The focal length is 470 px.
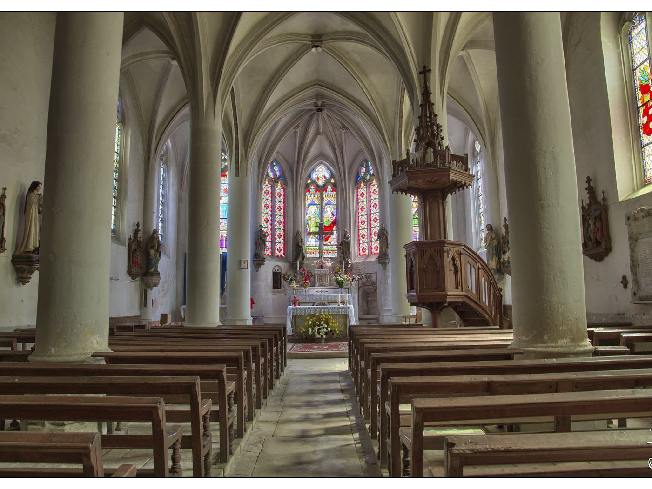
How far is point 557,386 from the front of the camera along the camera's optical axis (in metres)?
2.84

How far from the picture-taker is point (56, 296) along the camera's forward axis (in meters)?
4.41

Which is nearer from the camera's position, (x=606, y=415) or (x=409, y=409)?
(x=606, y=415)

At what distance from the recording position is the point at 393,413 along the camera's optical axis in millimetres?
2814

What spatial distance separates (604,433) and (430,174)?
25.2 feet

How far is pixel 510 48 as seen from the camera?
475 centimetres

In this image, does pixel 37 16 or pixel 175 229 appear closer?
pixel 37 16

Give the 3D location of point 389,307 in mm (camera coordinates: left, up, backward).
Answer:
(-2856, -2821, -21314)

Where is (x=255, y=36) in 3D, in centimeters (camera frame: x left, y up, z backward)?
(193, 568, -1291)

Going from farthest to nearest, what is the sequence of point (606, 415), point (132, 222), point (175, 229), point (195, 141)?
1. point (175, 229)
2. point (132, 222)
3. point (195, 141)
4. point (606, 415)

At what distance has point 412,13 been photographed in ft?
39.4

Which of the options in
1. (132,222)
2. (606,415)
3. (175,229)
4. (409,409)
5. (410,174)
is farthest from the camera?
(175,229)

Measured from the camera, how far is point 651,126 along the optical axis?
917cm

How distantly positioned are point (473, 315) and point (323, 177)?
15.7 m

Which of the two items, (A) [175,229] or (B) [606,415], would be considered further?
(A) [175,229]

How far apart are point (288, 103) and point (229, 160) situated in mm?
3313

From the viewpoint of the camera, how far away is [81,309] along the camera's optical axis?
446 centimetres

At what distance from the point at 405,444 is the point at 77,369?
2459 mm

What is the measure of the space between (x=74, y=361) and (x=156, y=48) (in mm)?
12067

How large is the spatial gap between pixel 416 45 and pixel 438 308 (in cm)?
683

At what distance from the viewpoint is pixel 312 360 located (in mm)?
11223

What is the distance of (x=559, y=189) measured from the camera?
14.3 ft

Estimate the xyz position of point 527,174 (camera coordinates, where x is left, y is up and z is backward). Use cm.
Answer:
(-186, 64, -440)
